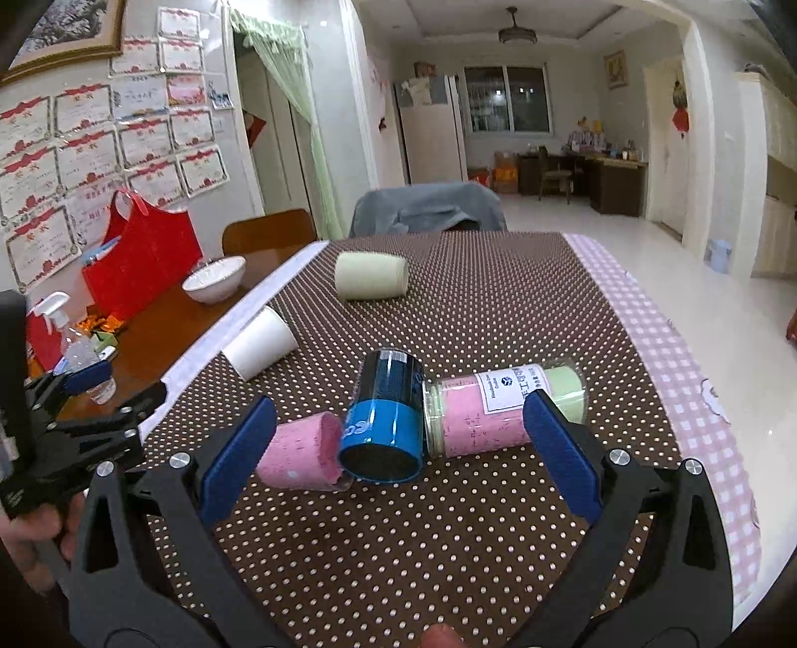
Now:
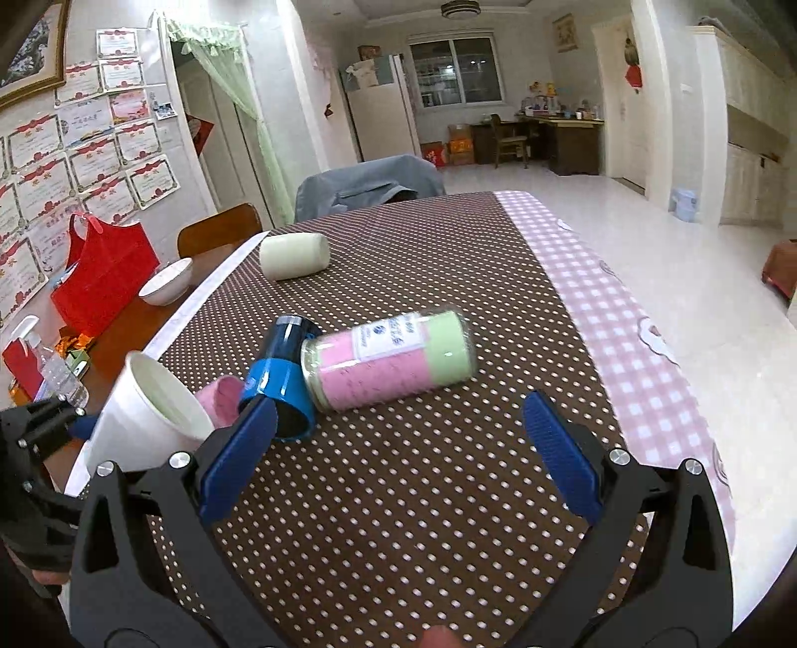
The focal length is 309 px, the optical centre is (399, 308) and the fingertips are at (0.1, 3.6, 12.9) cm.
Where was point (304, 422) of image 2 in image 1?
[413, 468]
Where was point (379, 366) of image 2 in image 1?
[506, 418]
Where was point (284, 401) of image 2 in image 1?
[395, 446]
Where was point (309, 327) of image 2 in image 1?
[414, 365]
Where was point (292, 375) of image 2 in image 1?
[401, 417]
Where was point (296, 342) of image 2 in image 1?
[404, 381]
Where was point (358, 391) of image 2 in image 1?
[479, 441]
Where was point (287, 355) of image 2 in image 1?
[399, 396]
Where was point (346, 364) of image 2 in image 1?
[474, 415]
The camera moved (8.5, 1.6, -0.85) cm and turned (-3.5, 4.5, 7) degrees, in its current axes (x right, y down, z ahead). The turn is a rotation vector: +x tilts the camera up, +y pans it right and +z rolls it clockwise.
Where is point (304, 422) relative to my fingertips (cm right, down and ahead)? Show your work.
Match in image 1: (413, 468)
Lens distortion: too large to triangulate
Depth by eye ≈ 23.0 cm
Right of the camera ≈ -7.7 cm
Down from the camera ≈ 9.3 cm
Offset = (right, down, depth) - fingertips = (-7.7, 9.3, 23.0) - (0.1, 3.6, 12.9) = (-7.8, 5.7, 10.1) cm
Between the fingers? no
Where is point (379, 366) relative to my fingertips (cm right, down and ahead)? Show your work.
Match in image 1: (506, 418)
Lens distortion: too large to triangulate
Depth by eye ≈ 22.5 cm
Right of the camera = (x - centre x) · depth / focal length = (379 - 399) · 22.5 / 309 = -1.5 cm
Down from the camera = (y - centre y) · depth / focal length = (366 - 308) · 22.5 / 309 = 4.2 cm
Offset = (right, down, depth) - fingertips = (-1.5, 4.2, 22.5) - (0.1, 3.6, 12.9) = (-1.6, 0.6, 9.6) cm
Between the fingers? no
